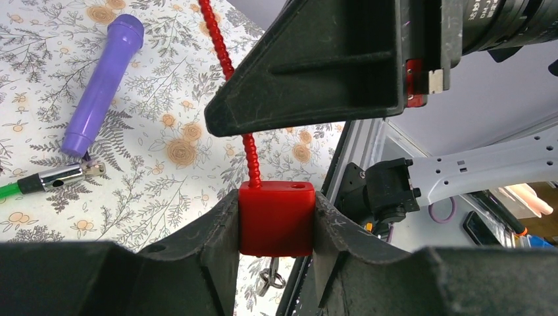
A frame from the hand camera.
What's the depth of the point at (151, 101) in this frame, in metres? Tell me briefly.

Around 0.431 m.

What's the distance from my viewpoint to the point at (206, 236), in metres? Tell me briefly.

The depth is 0.085 m.

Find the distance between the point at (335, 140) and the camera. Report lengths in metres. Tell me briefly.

The depth is 0.599 m.

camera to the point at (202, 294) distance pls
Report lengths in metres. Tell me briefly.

That's 0.065 m.

